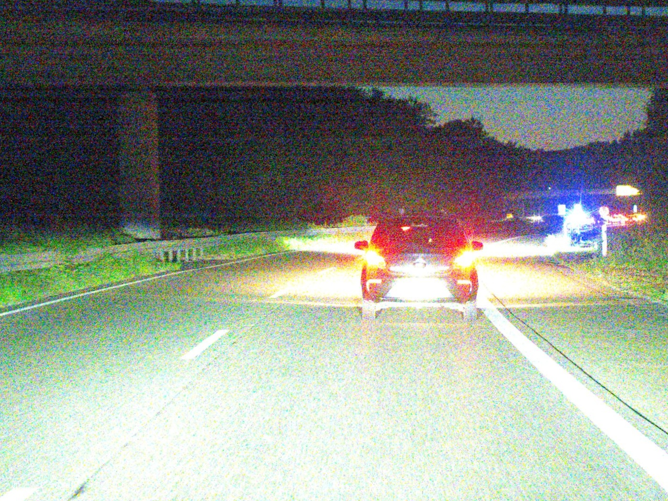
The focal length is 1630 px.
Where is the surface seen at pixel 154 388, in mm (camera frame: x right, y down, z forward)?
(-1529, 1173, 13976)

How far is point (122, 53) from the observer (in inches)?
1733

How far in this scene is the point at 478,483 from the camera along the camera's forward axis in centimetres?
924

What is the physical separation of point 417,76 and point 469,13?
7.98 feet

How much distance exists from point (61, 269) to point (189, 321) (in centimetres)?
976

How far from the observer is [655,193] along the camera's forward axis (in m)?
64.9

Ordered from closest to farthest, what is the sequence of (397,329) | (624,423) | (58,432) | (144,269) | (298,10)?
(58,432)
(624,423)
(397,329)
(144,269)
(298,10)

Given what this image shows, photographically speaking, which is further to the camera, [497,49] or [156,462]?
[497,49]

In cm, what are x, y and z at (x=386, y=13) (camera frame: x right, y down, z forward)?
(152, -682, 4730)

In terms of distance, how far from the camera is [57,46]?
43.1 metres

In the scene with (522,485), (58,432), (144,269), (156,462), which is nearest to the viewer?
(522,485)

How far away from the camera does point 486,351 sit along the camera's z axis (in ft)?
58.3

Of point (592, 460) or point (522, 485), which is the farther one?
point (592, 460)

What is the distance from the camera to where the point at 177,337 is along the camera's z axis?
19.3m

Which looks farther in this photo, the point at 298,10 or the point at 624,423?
the point at 298,10

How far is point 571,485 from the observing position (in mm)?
9116

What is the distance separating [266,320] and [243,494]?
13435mm

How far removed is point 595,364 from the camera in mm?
16395

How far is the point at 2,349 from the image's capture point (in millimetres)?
17617

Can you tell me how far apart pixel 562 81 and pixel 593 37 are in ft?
11.6

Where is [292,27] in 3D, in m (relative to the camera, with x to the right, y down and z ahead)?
(-1.14, -6.05, 44.66)

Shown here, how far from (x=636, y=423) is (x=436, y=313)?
9526 mm

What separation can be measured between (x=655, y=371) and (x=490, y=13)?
33915 mm
